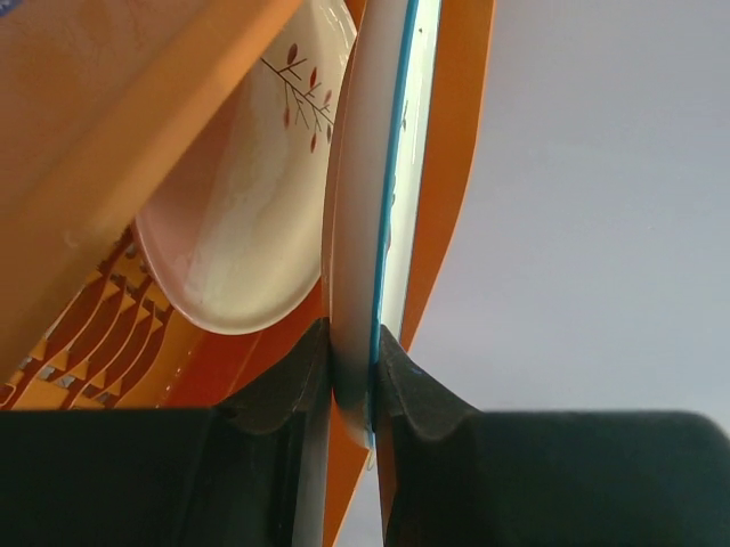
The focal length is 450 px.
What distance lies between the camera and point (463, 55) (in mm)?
278

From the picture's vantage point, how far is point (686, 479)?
0.031m

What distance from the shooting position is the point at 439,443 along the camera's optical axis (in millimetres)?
42

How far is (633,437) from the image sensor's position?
0.033m

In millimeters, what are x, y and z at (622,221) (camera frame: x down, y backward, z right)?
(-55, -431, 259)

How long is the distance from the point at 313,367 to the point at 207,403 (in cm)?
23.6

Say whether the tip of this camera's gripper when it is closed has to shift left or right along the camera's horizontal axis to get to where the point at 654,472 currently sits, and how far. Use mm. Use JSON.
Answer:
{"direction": "right", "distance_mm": 22}

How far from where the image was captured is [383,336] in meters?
0.125

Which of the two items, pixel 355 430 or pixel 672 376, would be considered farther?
pixel 672 376

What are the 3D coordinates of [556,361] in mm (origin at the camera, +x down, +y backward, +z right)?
(140, -742, 333)

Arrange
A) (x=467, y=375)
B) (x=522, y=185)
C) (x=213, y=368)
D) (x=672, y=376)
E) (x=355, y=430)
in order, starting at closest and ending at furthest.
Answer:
(x=355, y=430) → (x=213, y=368) → (x=522, y=185) → (x=672, y=376) → (x=467, y=375)

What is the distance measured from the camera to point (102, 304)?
0.239 m

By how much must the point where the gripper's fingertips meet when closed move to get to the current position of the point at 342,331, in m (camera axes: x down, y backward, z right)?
(-0.005, 0.038, -0.002)

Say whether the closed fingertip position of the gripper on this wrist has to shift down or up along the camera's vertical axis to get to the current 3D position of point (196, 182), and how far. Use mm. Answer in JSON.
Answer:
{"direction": "up", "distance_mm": 62}

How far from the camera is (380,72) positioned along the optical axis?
9.6cm

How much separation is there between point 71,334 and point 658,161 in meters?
0.432

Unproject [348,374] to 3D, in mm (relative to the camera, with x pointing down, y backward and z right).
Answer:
(25, -116, -2)

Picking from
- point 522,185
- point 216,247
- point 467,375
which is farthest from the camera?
point 467,375

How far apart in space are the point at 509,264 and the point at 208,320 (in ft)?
1.413

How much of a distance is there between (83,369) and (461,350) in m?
0.715

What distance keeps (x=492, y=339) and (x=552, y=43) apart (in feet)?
1.746

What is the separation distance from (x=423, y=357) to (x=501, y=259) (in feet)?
1.474

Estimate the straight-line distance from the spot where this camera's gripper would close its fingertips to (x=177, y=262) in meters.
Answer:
0.099

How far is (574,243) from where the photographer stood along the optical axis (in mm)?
483

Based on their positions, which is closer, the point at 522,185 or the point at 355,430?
the point at 355,430

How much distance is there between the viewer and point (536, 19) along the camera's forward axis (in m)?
0.306
